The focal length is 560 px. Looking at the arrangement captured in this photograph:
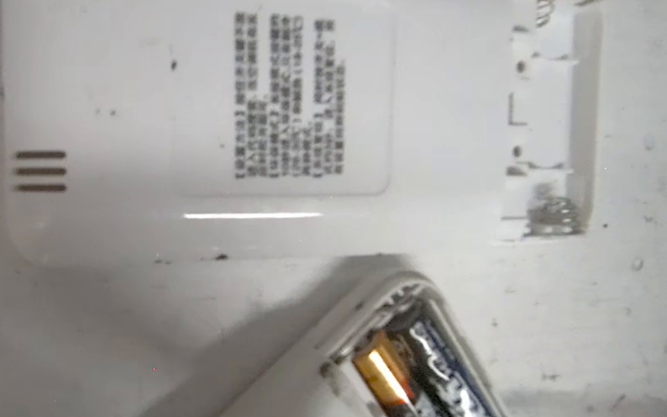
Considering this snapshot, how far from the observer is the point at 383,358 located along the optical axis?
11.7 cm

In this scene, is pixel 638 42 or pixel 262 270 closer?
pixel 262 270

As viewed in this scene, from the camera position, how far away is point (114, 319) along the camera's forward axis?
0.100m

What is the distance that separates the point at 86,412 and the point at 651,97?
0.499 feet

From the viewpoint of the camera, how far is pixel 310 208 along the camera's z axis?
0.103 meters

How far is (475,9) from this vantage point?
12.0cm

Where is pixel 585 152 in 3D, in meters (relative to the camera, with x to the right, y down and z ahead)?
(0.050, -0.011, 0.144)

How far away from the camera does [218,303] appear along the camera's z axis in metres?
0.112

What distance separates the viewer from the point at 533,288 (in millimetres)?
153

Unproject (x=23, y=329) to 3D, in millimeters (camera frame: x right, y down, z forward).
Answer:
(-55, 20, 91)

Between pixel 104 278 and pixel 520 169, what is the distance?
8.6cm

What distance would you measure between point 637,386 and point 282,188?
119mm

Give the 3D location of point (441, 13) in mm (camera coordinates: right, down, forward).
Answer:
(17, -33, 116)

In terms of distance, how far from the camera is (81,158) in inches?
3.19

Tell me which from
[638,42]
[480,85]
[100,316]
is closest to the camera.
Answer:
[100,316]

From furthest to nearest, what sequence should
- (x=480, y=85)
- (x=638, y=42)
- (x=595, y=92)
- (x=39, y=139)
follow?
1. (x=638, y=42)
2. (x=595, y=92)
3. (x=480, y=85)
4. (x=39, y=139)

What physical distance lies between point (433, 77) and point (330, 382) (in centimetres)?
5.6

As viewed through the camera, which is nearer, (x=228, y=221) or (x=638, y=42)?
(x=228, y=221)

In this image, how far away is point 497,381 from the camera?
0.149m

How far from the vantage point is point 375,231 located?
11.2 centimetres

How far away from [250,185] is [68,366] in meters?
0.046

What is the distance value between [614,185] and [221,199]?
10.9 centimetres
